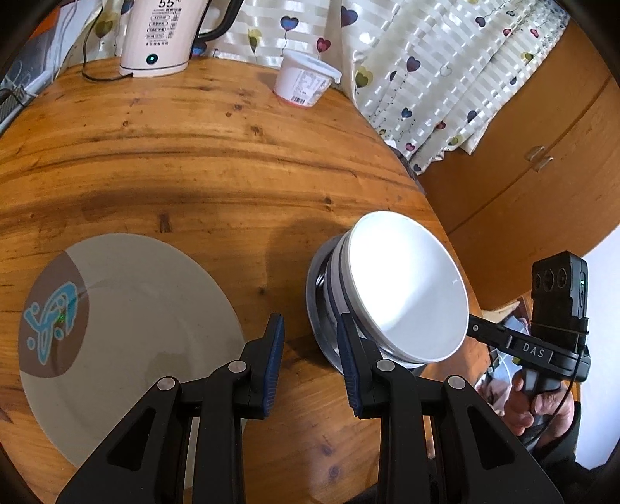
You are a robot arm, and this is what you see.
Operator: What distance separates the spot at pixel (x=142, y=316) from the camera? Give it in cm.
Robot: 11.0 cm
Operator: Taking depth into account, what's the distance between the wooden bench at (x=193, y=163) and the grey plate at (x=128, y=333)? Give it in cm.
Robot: 17.2 cm
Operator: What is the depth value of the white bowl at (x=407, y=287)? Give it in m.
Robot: 0.169 m
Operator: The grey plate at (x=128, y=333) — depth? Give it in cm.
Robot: 10.2 cm
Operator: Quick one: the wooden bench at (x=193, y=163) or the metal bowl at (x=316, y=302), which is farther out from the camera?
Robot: the wooden bench
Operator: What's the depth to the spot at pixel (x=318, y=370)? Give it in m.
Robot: 0.167 m
